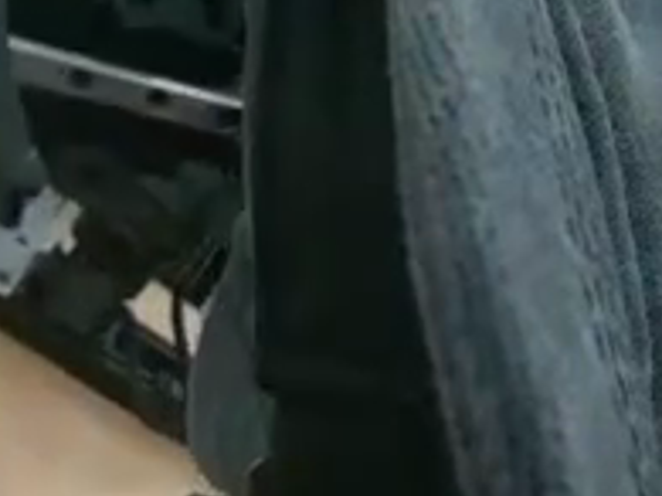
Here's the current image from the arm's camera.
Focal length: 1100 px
the point at (456,168) camera depth: 7.7 cm.
Euclidean distance the point at (531,327) to the point at (212,1): 24.8 cm.
the point at (212,1) distance from viewpoint: 30.9 cm.
camera-to-point at (412,42) distance: 8.0 cm.
